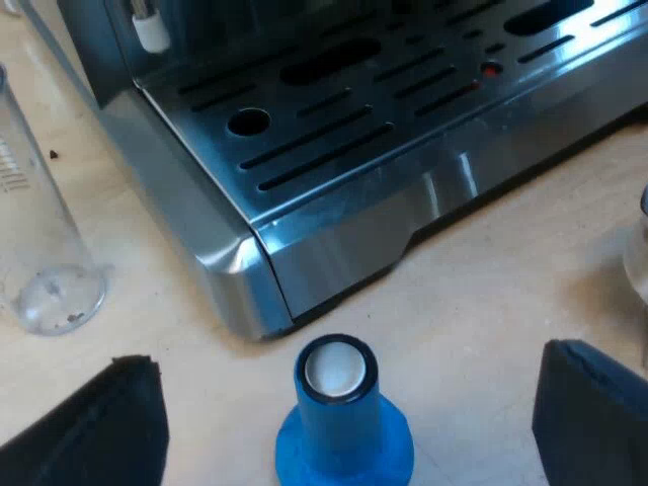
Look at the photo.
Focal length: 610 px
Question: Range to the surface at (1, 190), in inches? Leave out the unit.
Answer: 8.5

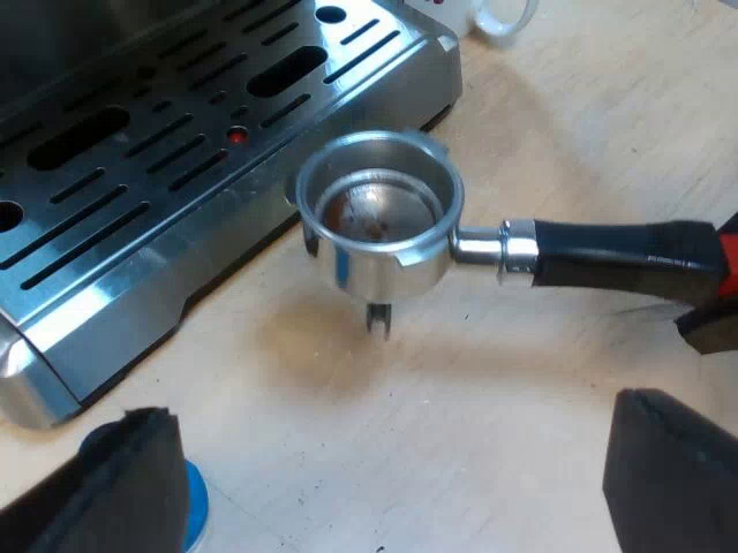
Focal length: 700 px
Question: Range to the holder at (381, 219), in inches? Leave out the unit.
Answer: 11.2

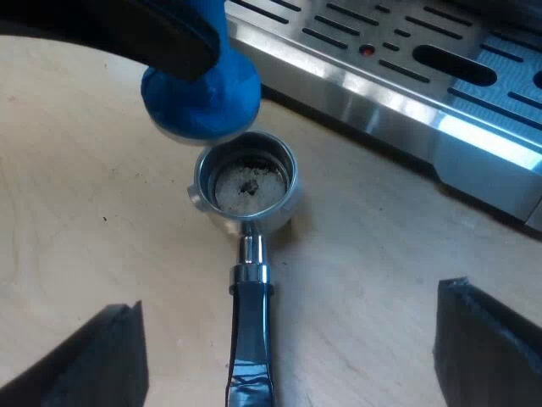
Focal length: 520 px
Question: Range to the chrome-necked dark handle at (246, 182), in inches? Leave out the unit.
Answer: 12.4

